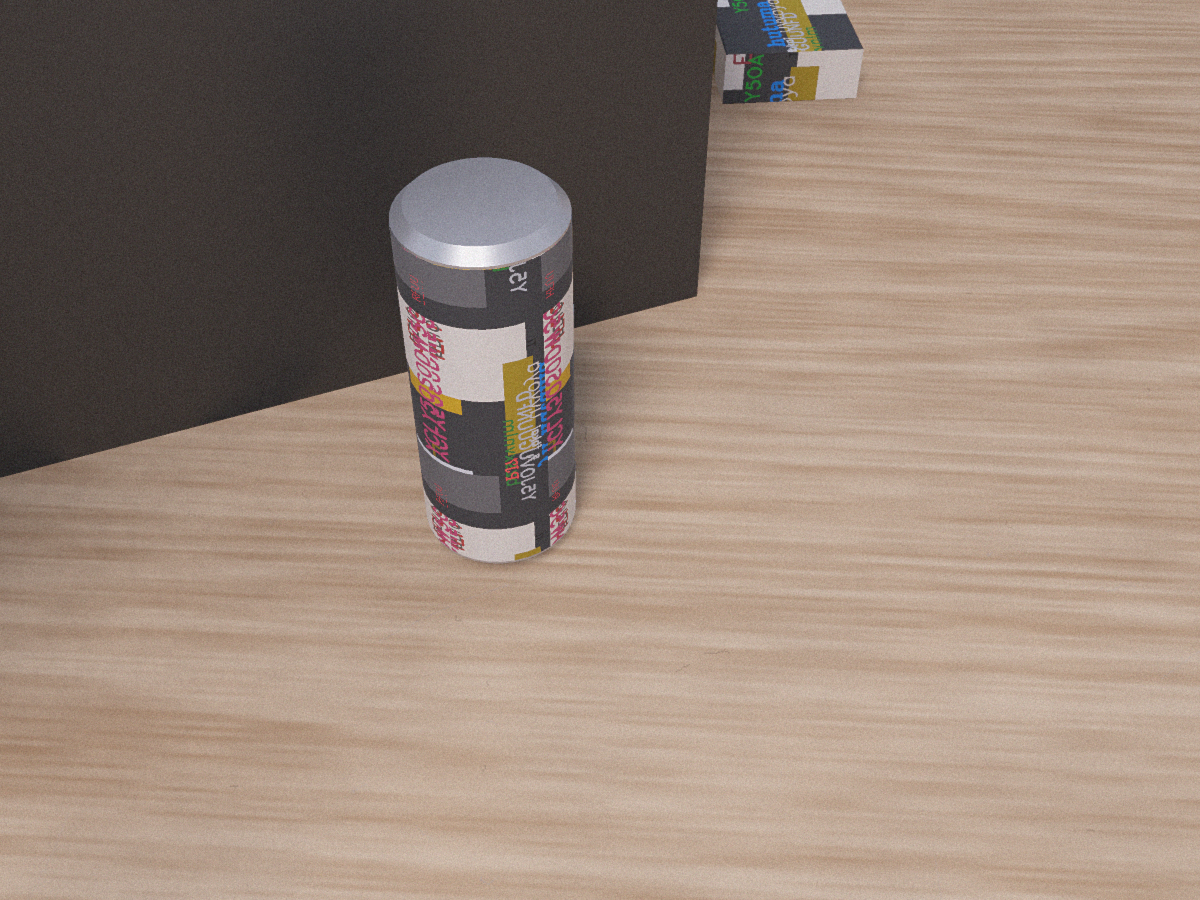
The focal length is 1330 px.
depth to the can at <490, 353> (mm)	390
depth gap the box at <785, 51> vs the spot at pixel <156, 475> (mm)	171
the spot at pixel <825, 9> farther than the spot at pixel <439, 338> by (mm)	303
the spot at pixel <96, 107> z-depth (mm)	412
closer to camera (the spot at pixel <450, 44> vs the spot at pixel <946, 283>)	spot at pixel <450, 44>
